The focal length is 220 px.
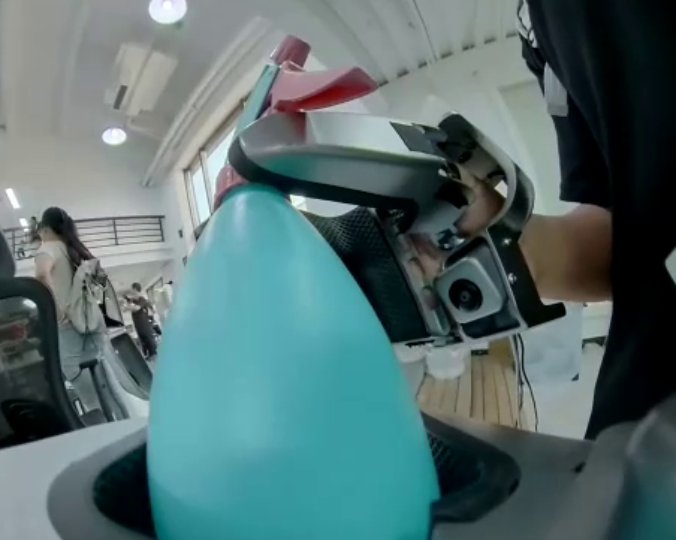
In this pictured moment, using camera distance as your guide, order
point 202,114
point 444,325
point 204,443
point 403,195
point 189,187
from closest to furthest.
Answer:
point 204,443 → point 403,195 → point 444,325 → point 202,114 → point 189,187

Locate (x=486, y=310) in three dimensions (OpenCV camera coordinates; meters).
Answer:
(0.071, 0.017, 0.099)

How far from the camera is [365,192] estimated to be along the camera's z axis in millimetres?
84

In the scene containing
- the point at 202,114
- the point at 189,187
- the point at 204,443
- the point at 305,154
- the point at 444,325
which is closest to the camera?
the point at 204,443

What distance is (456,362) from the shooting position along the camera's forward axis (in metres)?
1.529

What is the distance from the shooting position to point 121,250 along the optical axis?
3.804 m

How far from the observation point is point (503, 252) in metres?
0.098

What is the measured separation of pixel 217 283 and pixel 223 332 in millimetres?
19

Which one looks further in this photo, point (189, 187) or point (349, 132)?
point (189, 187)

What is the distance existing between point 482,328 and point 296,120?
0.124 meters

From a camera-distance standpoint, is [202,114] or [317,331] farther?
[202,114]

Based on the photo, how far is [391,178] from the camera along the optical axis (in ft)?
0.267

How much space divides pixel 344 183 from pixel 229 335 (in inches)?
2.48

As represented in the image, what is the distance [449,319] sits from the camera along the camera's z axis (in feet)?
0.385

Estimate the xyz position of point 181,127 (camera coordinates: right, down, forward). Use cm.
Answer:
(-306.2, -312.1, 369.2)

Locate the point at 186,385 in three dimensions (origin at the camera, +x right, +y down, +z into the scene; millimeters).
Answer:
(-45, 34, 52)

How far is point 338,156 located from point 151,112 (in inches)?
234.43

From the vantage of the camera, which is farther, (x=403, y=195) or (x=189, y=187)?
(x=189, y=187)

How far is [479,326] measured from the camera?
11.0 cm

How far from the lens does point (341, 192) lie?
0.265ft

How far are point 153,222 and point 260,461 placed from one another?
656.2 centimetres

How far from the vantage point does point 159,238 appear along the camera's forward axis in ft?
15.323

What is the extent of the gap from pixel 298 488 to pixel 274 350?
0.126 ft
